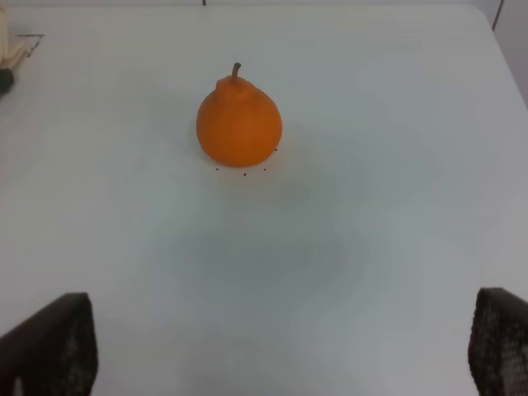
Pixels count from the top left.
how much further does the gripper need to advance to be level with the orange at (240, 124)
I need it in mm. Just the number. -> 353
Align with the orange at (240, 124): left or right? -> left
